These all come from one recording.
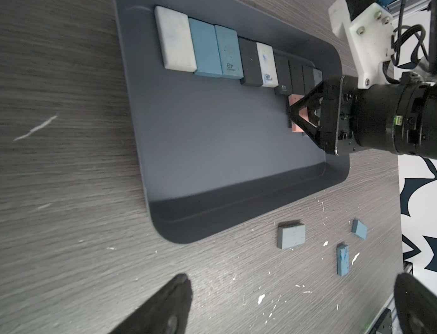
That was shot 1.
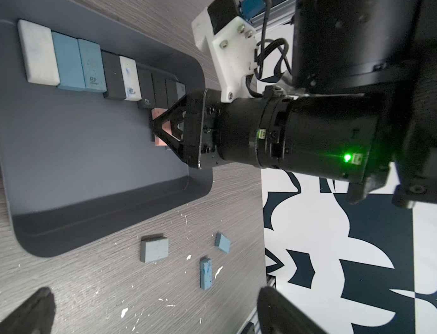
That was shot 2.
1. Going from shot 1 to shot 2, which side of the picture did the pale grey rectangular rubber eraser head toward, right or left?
left
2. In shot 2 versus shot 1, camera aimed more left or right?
right
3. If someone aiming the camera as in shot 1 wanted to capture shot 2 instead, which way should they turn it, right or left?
right
